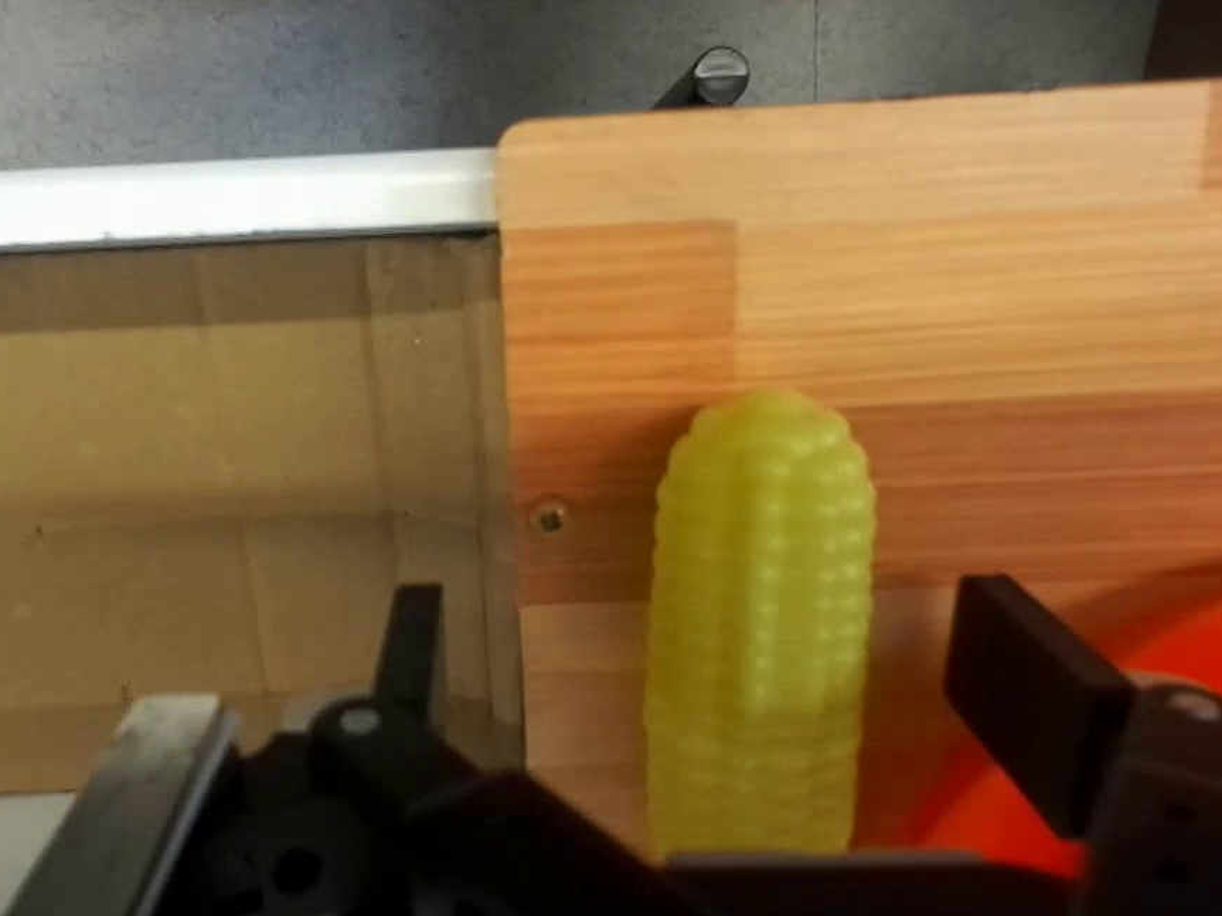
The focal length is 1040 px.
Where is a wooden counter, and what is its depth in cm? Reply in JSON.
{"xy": [969, 285], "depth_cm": 16.1}
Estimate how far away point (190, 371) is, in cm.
26.2
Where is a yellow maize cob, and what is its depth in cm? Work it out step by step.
Pixel: (765, 610)
Endpoints: (647, 618), (871, 631)
Size in pixels = sqrt((871 - 647)^2 + (631 - 618)^2) = 224 px
Real size: about 3.3 cm
Depth = focal length * real size / size in pixels = 1040 * 3.3 / 224 = 15.3 cm
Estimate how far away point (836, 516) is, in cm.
14.6
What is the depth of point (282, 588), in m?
0.279
